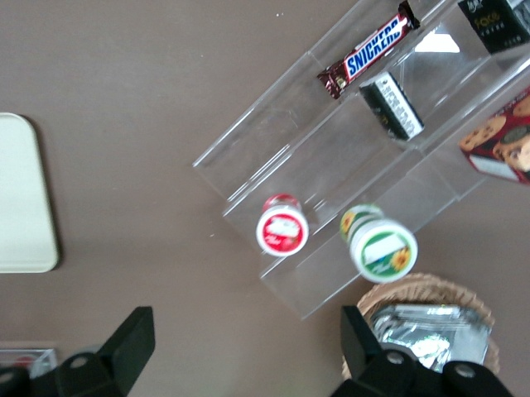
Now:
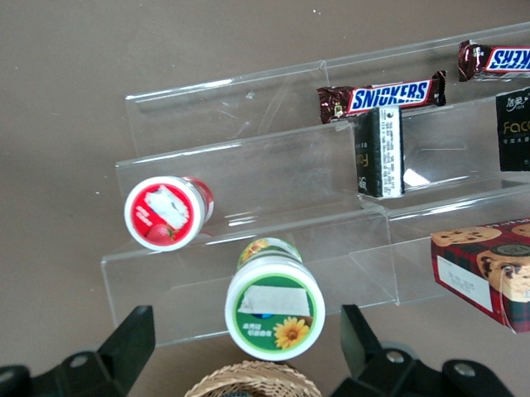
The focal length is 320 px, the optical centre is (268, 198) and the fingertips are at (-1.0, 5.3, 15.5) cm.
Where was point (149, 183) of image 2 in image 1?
[264, 220]
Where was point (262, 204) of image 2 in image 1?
[330, 184]
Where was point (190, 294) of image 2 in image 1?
[322, 266]
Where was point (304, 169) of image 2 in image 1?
[344, 144]
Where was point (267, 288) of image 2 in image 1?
[374, 244]
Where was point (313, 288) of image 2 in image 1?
[399, 229]
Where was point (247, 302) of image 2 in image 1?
[367, 257]
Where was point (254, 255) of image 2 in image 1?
[353, 228]
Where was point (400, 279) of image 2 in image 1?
[452, 181]
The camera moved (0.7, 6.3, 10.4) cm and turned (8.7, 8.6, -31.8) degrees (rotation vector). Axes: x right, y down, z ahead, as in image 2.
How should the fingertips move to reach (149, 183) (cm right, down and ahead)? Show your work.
Same point in image 1: (264, 220)
Lens distortion: small
With the camera's turn undone = (264, 220) rotated by (-8.7, -8.6, 31.8) degrees = (192, 249)
Shift in y = 249 - 183 = 66 px
Pixels from centre = 249 - 198 = 51 px
Depth = (focal length * move down - pixels from centre * move ahead) / shift = (320 * 6.3 - 51 * 10.4) / 66 = (2016 - 530.4) / 66 = 1485.6 / 66 = 22.5 cm
Right of the camera = (x - centre x) * depth / focal length = (149 - 268) * 22.5 / 320 = -8.4 cm
Down from the camera = (y - centre y) * depth / focal length = (183 - 198) * 22.5 / 320 = -1.1 cm
Offset = (right, down, depth) - fingertips = (-8.4, -1.1, 22.5) - (-1.0, 5.3, 15.5) = (-7.4, -6.4, 7.0) cm
Would the fingertips close on that exact spot? no
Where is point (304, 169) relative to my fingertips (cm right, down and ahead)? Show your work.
Same point in image 1: (344, 144)
Lens distortion: small
With the camera's turn undone = (344, 144) rotated by (-8.7, -8.6, 31.8) degrees = (300, 225)
Shift in y = 225 - 169 = 56 px
Pixels from centre = 225 - 198 = 27 px
Depth = (focal length * move down - pixels from centre * move ahead) / shift = (320 * 6.3 - 27 * 10.4) / 56 = (2016 - 280.8) / 56 = 1735.2 / 56 = 31.0 cm
Right of the camera = (x - centre x) * depth / focal length = (304 - 268) * 31.0 / 320 = 3.5 cm
Down from the camera = (y - centre y) * depth / focal length = (169 - 198) * 31.0 / 320 = -2.8 cm
Offset = (right, down, depth) - fingertips = (3.5, -2.8, 31.0) - (-1.0, 5.3, 15.5) = (4.5, -8.1, 15.5) cm
Would the fingertips close on that exact spot? no
